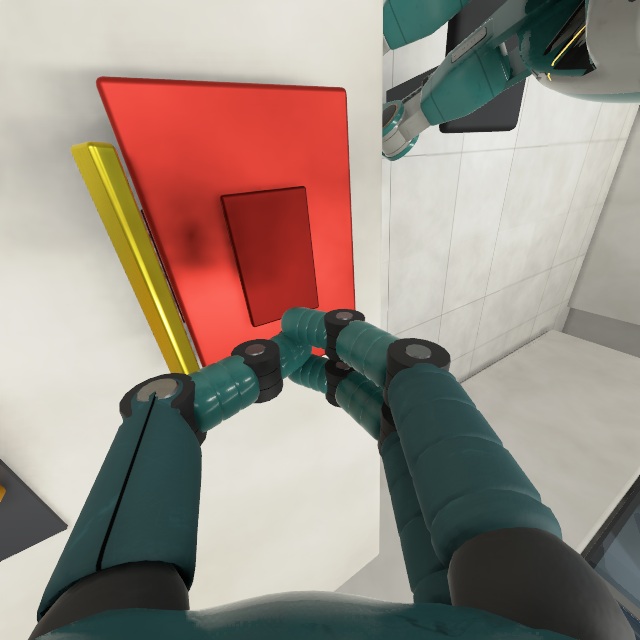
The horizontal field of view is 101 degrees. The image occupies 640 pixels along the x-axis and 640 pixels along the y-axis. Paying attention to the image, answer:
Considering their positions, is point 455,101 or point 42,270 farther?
point 455,101

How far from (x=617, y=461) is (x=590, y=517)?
0.504 meters

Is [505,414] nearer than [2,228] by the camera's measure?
No

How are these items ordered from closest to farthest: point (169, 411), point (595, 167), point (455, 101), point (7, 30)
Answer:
point (169, 411)
point (7, 30)
point (455, 101)
point (595, 167)

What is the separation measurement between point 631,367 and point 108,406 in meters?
3.618

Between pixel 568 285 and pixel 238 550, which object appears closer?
pixel 238 550

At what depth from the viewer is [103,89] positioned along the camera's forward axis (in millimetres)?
124

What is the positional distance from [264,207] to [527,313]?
10.434 feet

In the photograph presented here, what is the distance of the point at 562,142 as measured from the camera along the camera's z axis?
6.088ft

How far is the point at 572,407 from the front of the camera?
6.622 feet

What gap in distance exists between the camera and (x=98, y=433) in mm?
236

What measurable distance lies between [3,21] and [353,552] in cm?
84.5

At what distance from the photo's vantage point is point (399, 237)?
1447 mm

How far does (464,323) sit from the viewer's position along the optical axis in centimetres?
209.0

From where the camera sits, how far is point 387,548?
1367 mm

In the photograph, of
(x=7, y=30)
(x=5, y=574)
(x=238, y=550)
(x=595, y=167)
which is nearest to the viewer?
(x=7, y=30)

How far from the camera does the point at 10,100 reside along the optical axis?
5.86 inches

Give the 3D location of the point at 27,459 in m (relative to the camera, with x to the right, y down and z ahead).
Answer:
(-0.240, 0.114, 0.216)

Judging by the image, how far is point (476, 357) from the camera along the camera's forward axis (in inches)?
94.41

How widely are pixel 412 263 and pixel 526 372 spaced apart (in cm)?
176.6

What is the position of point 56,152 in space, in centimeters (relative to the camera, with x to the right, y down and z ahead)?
(-16.4, -10.4, 16.4)

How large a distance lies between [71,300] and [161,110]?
0.489 ft

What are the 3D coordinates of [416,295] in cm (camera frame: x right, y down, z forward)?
(61.7, -15.7, 168.9)
